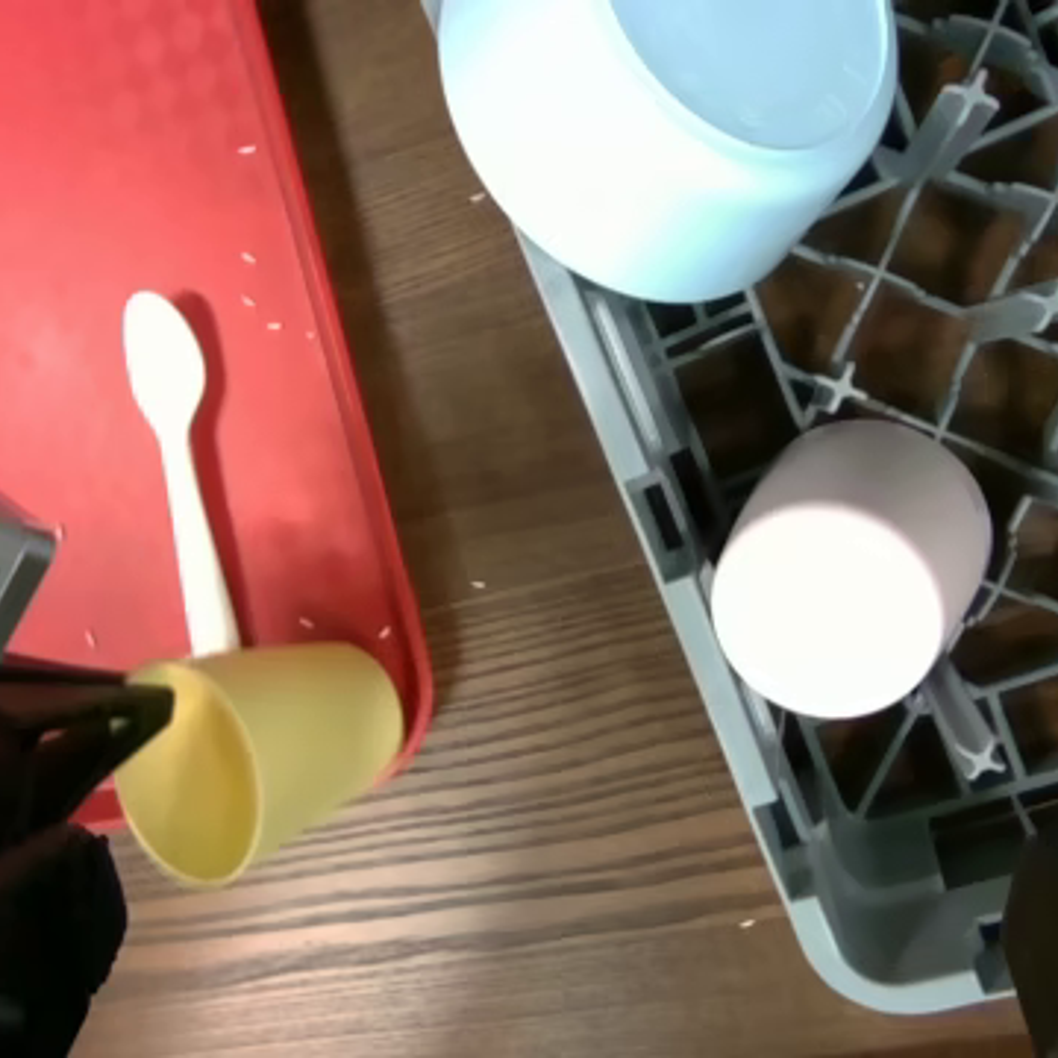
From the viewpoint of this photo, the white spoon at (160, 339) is 14.6 inches away.
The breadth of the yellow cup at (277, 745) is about 2.6 inches.
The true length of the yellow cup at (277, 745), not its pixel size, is 3.9 inches.
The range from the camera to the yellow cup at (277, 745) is 11.8 inches.
